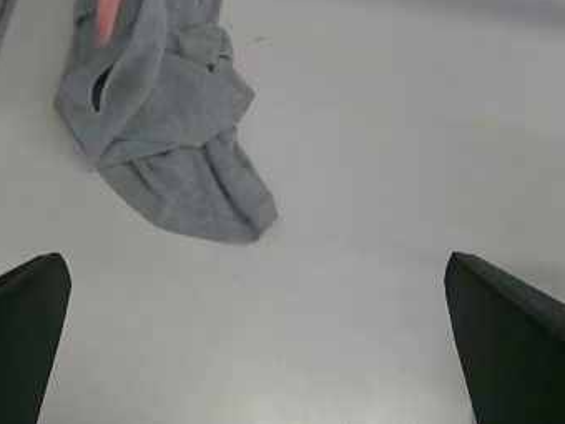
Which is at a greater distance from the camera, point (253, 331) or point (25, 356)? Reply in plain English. Point (253, 331), by depth.
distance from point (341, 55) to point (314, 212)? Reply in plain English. Best guess: 152 millimeters.
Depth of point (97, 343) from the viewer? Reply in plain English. Around 465 millimeters.
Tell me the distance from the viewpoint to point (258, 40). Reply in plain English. The depth is 571 millimeters.
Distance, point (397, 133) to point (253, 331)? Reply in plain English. I'd say 210 millimeters.
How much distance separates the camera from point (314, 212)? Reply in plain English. About 523 millimeters from the camera.
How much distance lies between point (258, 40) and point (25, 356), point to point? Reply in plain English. It's about 483 millimeters.
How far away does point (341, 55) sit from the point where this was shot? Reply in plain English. Point (341, 55) sits about 578 millimeters away.
